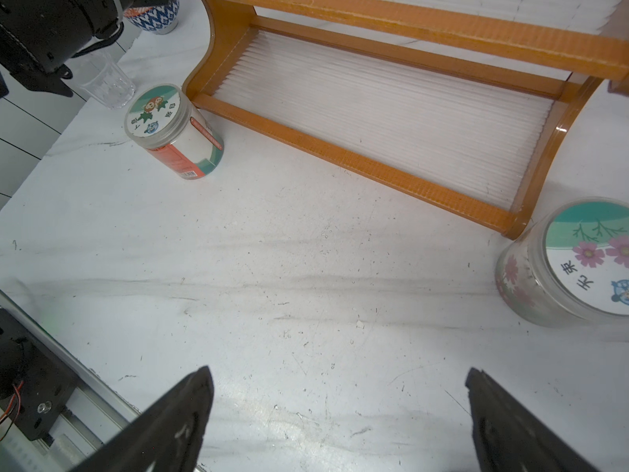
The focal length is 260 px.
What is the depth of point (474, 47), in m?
0.178
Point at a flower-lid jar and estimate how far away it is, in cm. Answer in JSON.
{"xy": [587, 261], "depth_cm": 18.1}
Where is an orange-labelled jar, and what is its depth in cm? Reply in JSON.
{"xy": [174, 131], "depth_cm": 32.3}
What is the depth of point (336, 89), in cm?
39.3
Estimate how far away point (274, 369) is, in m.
0.282
